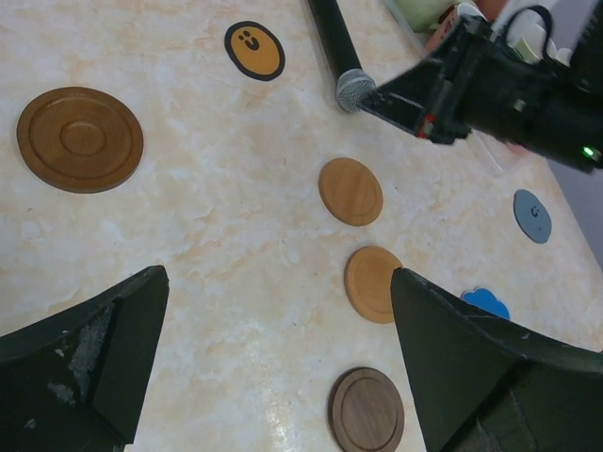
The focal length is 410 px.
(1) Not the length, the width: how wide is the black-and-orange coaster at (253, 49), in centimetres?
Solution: 8.7 cm
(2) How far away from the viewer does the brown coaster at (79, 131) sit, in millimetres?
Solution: 388 mm
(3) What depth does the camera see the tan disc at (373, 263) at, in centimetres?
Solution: 47.9 cm
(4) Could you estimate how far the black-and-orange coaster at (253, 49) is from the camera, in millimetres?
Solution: 523 mm
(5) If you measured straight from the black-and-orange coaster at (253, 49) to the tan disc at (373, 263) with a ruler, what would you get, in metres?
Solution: 0.310 m
